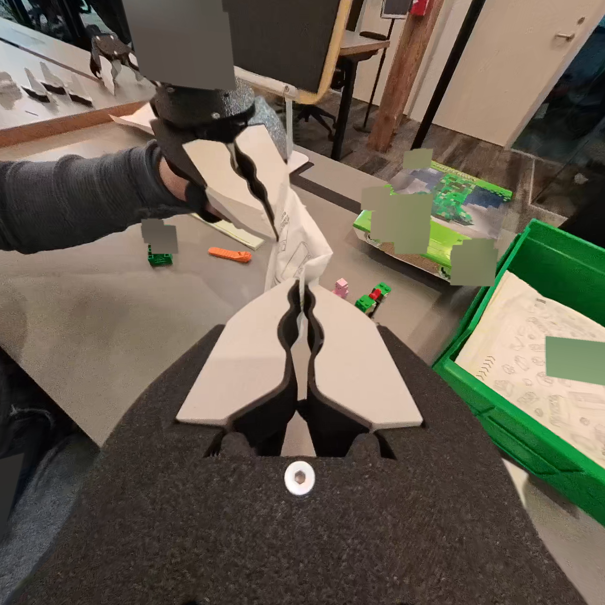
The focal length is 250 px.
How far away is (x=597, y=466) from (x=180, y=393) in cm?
34.7

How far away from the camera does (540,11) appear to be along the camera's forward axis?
7.458 ft

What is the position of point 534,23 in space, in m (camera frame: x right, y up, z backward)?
(2.130, 2.561, -2.330)

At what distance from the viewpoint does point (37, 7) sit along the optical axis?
307.3 cm

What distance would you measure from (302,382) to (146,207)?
265 millimetres

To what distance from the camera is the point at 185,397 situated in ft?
0.225

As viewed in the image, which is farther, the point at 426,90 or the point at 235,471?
the point at 426,90

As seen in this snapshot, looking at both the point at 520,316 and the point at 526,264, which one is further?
the point at 526,264

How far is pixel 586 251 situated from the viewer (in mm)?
356

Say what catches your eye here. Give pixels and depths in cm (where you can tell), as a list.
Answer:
- green set box [435, 216]
- orange brick separator [230, 254]: 42.8 cm
- white paper bag [296, 242]: 13.8 cm
- small green build [160, 259]
- green bin [530, 435]: 23.8 cm
- grey table [98, 311]: 34.4 cm

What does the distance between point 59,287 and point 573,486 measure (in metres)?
0.638

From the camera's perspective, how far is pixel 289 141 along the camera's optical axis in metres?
0.634

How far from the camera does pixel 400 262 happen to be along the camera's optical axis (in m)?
0.479

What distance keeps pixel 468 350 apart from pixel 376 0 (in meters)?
4.174

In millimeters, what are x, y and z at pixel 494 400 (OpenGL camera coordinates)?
(187, -96, -248)

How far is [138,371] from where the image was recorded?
0.992 ft

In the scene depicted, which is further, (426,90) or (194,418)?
(426,90)

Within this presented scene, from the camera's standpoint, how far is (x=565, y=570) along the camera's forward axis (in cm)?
23.4
